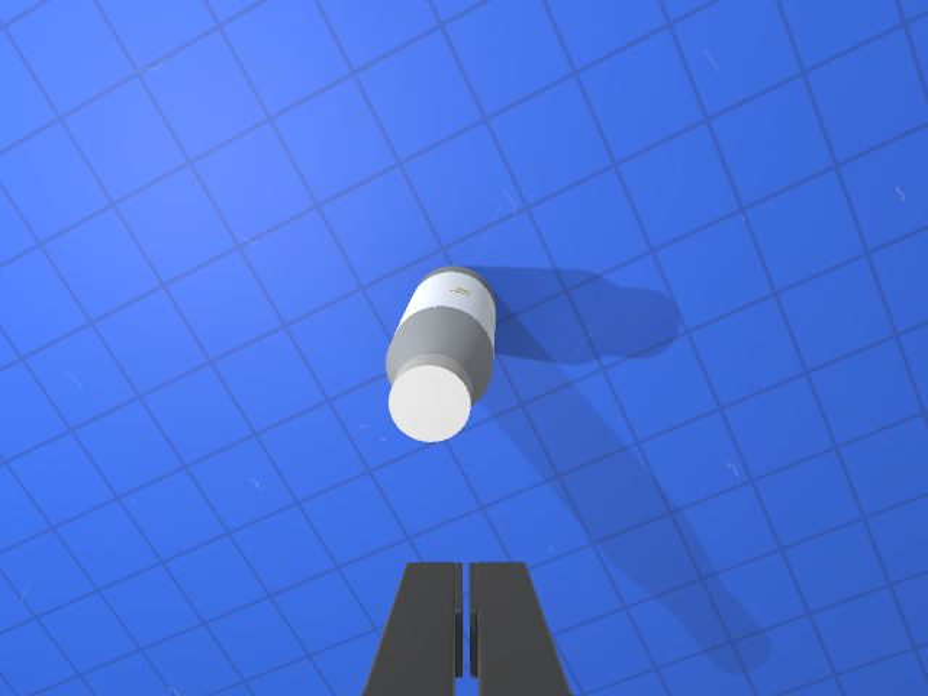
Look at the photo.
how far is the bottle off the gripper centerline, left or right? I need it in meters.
Left 0.009 meters
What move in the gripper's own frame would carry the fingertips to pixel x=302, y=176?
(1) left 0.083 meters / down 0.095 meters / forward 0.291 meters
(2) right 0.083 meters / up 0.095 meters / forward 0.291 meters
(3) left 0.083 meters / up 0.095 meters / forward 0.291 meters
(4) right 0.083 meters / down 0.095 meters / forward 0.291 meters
(3)
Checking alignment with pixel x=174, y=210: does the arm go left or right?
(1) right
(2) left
(2)
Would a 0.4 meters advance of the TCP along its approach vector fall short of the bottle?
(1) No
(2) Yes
(1)
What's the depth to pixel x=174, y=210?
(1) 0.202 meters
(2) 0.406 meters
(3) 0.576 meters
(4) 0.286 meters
(2)
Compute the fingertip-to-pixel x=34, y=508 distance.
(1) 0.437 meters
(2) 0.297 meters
(1)
